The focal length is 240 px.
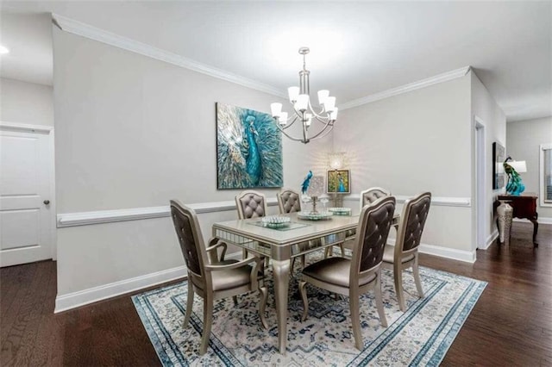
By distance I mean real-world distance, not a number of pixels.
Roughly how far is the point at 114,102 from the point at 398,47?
10.5 ft

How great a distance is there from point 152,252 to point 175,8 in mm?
2489

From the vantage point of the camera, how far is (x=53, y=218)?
3762 millimetres

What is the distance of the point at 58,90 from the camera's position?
88.6 inches

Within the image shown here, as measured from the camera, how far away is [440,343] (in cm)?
173

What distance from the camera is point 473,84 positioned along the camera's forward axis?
136 inches

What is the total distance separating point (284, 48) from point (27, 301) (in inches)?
146

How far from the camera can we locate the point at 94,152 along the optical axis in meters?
2.44

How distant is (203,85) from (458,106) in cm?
355

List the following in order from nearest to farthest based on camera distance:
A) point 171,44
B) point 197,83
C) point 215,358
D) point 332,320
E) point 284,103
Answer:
point 215,358 < point 332,320 < point 171,44 < point 197,83 < point 284,103

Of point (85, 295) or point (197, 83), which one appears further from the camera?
point (197, 83)

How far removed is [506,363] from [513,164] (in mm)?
5184

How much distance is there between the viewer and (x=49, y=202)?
3.72 meters

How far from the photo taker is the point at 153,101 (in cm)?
281

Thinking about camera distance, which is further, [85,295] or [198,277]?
[85,295]

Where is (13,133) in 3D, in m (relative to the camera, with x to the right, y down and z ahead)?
(-3.75, -0.71, 3.46)

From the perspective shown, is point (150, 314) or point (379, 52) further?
point (379, 52)

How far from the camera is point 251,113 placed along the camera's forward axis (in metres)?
3.67

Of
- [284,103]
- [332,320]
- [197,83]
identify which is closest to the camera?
[332,320]

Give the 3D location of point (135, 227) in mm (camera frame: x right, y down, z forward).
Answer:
(-1548, 481, 2684)

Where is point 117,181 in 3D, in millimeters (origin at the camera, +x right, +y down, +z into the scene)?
(-1673, -23, 2568)

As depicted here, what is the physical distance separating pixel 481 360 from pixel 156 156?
3338 mm

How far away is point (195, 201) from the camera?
3148mm
